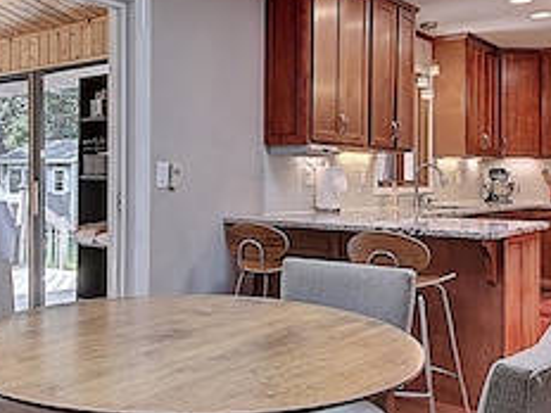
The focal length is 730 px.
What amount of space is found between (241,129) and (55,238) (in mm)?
1634

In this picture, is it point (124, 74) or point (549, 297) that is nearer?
point (124, 74)

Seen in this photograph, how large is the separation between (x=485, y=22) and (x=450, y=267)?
117 inches

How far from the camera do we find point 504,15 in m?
5.73

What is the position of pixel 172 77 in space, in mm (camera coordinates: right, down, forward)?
(-535, -664, 3627)

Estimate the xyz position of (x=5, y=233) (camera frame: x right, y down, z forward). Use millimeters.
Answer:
(-1412, 138, 3679)

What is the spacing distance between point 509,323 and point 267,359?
2.38 metres

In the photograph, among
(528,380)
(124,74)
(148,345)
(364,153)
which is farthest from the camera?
(364,153)

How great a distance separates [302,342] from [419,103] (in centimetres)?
510

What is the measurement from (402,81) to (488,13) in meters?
1.05

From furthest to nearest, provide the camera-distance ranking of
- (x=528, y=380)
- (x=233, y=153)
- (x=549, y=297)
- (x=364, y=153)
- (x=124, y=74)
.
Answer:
(x=549, y=297) > (x=364, y=153) > (x=233, y=153) > (x=124, y=74) > (x=528, y=380)

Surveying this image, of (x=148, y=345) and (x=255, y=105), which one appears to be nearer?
(x=148, y=345)

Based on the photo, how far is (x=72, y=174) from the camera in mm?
4901

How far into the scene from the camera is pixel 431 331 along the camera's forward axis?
3.88 metres

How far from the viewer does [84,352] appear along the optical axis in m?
1.56

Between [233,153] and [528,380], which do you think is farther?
[233,153]

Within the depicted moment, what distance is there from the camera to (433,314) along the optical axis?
3.86 meters

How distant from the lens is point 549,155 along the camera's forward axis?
7292 mm

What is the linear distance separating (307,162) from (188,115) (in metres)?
1.35

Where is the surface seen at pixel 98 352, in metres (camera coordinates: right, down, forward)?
(-0.39, 0.31, 1.57)

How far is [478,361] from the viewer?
372 cm

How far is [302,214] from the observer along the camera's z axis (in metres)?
4.71

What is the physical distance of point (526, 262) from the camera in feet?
12.7
